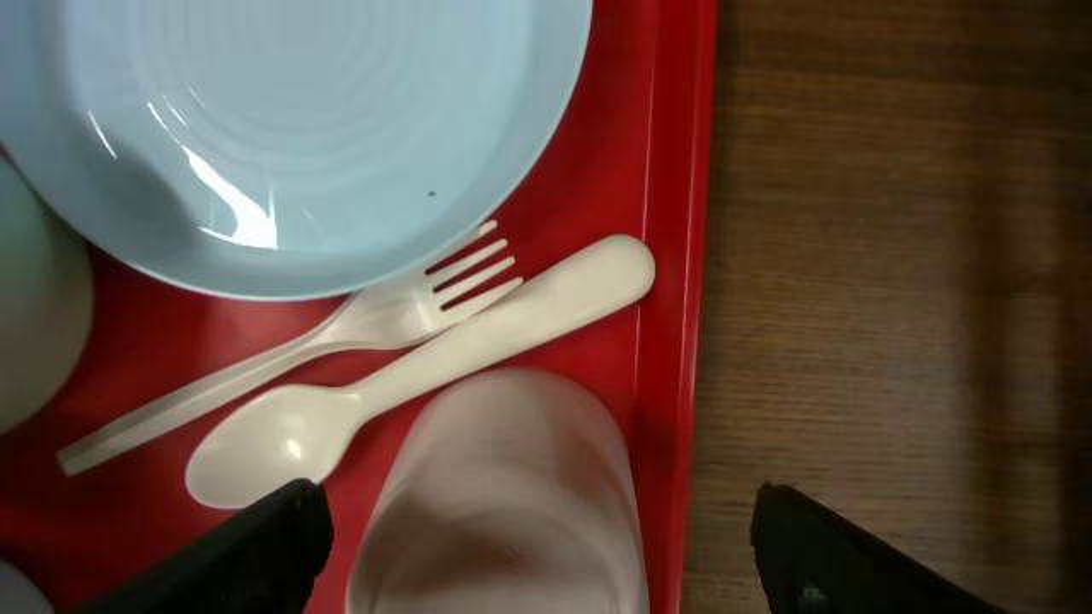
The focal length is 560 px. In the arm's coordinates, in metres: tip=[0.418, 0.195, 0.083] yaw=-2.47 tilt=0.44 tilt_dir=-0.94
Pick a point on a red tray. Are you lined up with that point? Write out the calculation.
Red tray: at (96, 522)
Going straight down, the gripper lands at: (539, 500)
Gap right in the picture ≈ -0.148 m
Gap up in the picture ≈ -0.037 m
Picture right, in the arm's axes = (cos(yaw), sin(yaw)) = (cos(-2.47), sin(-2.47)) = (-0.783, -0.622)
Picture up, in the arm's axes = (-sin(yaw), cos(yaw)) = (0.622, -0.783)
Move = gap right * picture right + gap up * picture up = -0.148 * (-0.783, -0.622) + (-0.037) * (0.622, -0.783) = (0.093, 0.121) m
Target = tip + move = (0.418, 0.195) + (0.093, 0.121) = (0.511, 0.316) m
Distance to move = sqrt(0.093^2 + 0.121^2) = 0.153 m
Lined up (within 0.02 m)? 0.153 >= 0.02, so no
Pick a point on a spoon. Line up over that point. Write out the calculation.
Spoon: at (278, 442)
Going straight down, the gripper lands at: (539, 500)
Gap right in the picture ≈ -0.082 m
Gap up in the picture ≈ -0.007 m, ignoring height (the point only appears above the landing spot because of the viewpoint)
Picture right, in the arm's axes = (cos(yaw), sin(yaw)) = (cos(-2.47), sin(-2.47)) = (-0.783, -0.622)
Picture up, in the arm's axes = (-sin(yaw), cos(yaw)) = (0.622, -0.783)
Move = gap right * picture right + gap up * picture up = -0.082 * (-0.783, -0.622) + (-0.007) * (0.622, -0.783) = (0.060, 0.056) m
Target = tip + move = (0.418, 0.195) + (0.060, 0.056) = (0.478, 0.251) m
Distance to move = sqrt(0.060^2 + 0.056^2) = 0.082 m
Lined up already (within 0.02 m)? 0.082 >= 0.02, so no
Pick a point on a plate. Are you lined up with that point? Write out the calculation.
Plate: at (275, 144)
Going straight down, the gripper lands at: (539, 500)
Gap right in the picture ≈ -0.086 m
Gap up in the picture ≈ 0.089 m
Picture right, in the arm's axes = (cos(yaw), sin(yaw)) = (cos(-2.47), sin(-2.47)) = (-0.783, -0.622)
Picture up, in the arm's axes = (-sin(yaw), cos(yaw)) = (0.622, -0.783)
Move = gap right * picture right + gap up * picture up = -0.086 * (-0.783, -0.622) + 0.089 * (0.622, -0.783) = (0.123, -0.016) m
Target = tip + move = (0.418, 0.195) + (0.123, -0.016) = (0.541, 0.179) m
Distance to move = sqrt(0.123^2 + (-0.016)^2) = 0.124 m
Lined up (within 0.02 m)? 0.124 >= 0.02, so no
